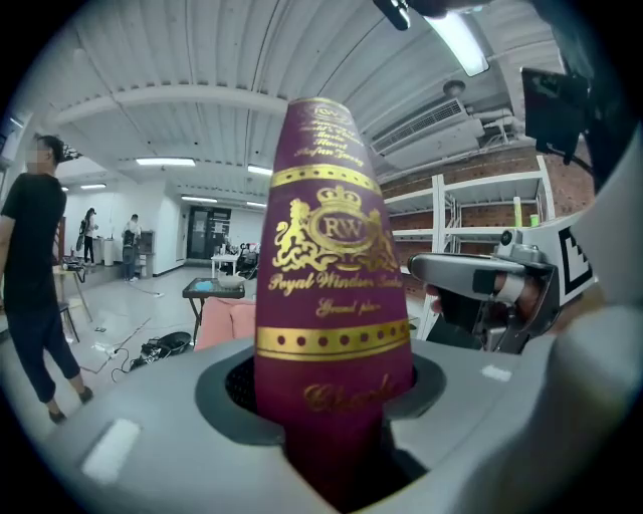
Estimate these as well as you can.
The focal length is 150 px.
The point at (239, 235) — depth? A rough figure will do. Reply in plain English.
Around 5.1 m.

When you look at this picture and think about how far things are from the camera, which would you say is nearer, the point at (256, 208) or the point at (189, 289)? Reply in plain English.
The point at (189, 289), it seems.

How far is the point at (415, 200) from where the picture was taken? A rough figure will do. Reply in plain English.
Estimated at 1.6 m.

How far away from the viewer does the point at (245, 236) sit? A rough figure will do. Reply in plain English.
It's 5.2 m away.

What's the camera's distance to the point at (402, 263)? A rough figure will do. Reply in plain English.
Roughly 2.2 m.

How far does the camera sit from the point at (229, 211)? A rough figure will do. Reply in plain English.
It's about 5.0 m away.

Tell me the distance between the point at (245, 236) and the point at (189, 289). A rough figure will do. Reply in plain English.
Approximately 4.5 m.

